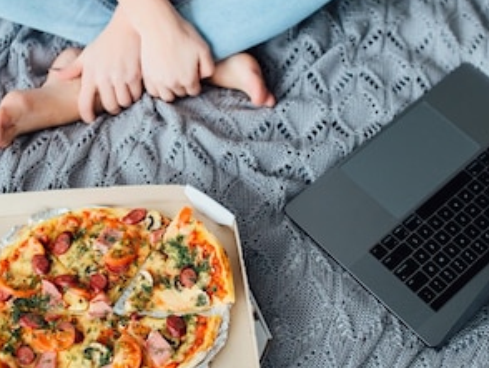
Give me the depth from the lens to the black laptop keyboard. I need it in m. 1.77 m.
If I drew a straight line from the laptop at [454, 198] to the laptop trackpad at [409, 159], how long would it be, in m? 0.08 m.
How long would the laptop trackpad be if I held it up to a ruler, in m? 0.15 m.
